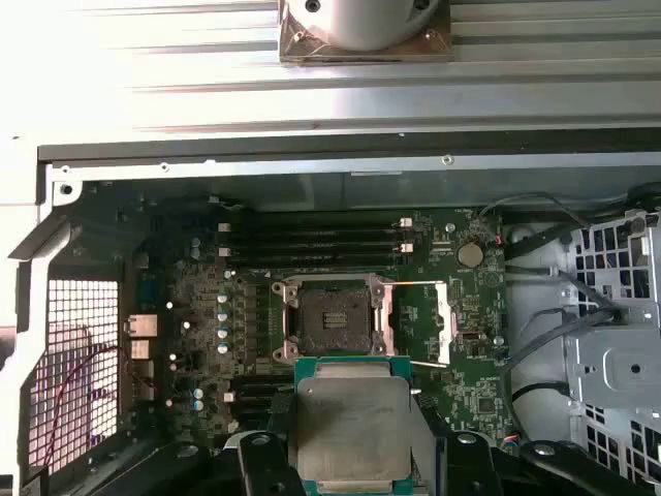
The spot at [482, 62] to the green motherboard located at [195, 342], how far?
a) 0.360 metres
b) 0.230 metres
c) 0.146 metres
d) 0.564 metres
a
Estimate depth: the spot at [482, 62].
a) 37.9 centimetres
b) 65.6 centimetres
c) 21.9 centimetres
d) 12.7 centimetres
a
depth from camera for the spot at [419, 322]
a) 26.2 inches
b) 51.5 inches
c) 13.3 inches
c
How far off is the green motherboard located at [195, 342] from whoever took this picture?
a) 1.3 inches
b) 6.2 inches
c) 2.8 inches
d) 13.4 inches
d
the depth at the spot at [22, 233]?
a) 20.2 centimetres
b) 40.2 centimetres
a
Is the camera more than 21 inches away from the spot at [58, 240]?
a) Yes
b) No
b
